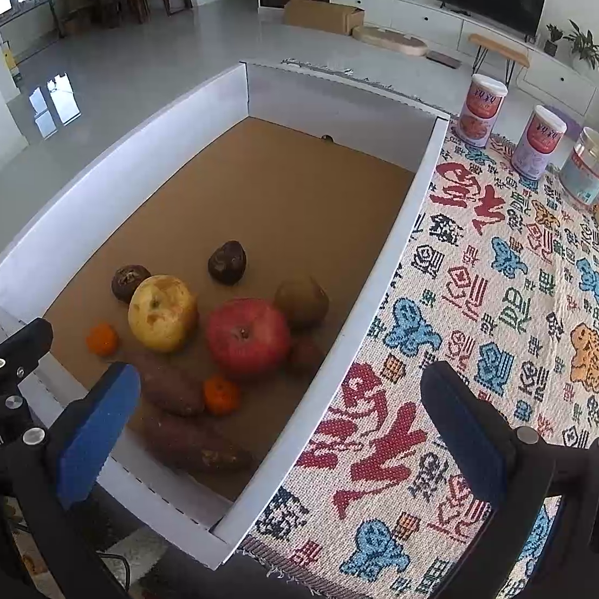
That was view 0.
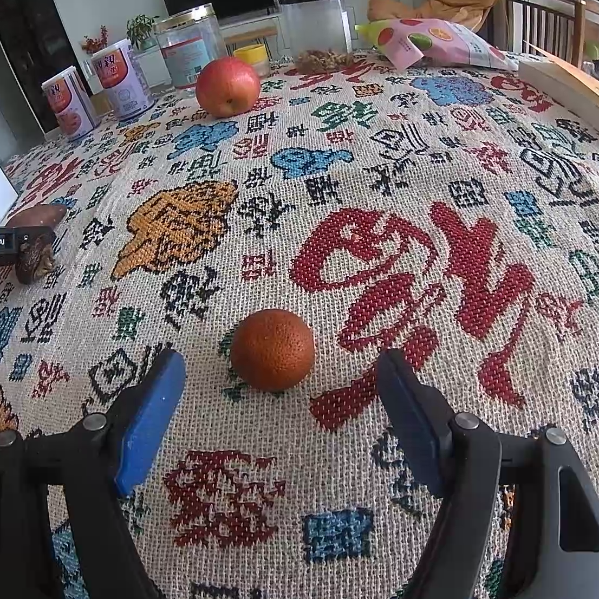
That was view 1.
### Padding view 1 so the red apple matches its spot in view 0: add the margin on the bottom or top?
Top

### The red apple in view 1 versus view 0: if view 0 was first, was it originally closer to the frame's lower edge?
Yes

